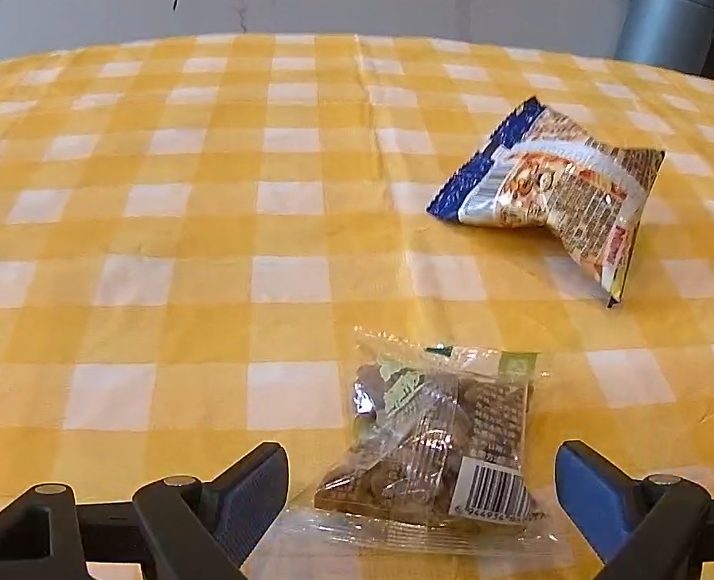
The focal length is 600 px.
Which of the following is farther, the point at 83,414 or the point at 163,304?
the point at 163,304

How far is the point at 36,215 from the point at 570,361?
24.4cm

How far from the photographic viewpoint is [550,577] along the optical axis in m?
0.148

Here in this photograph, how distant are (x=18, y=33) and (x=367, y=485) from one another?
154.4 cm

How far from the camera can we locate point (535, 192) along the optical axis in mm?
234

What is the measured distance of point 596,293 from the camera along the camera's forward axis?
0.788 feet

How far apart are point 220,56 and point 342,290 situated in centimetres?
25.2

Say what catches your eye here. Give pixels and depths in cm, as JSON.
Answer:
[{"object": "yellow checked counter", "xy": [100, 274], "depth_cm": 22.6}, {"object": "crumpled blue-and-white snack bag", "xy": [550, 187], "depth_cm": 23.0}]

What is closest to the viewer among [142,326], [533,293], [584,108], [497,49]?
[142,326]

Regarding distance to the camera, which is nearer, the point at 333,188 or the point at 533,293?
the point at 533,293

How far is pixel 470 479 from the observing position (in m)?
0.140

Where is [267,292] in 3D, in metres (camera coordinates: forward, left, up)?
(0.226, 0.034, -0.001)

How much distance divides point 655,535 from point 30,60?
0.489 meters

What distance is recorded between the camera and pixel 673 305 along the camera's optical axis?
0.782 ft

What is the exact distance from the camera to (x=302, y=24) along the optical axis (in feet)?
4.457

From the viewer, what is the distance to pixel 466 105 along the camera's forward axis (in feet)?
1.192

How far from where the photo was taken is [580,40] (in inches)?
57.16

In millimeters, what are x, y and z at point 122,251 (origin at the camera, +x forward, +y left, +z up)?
(237, 99, 17)
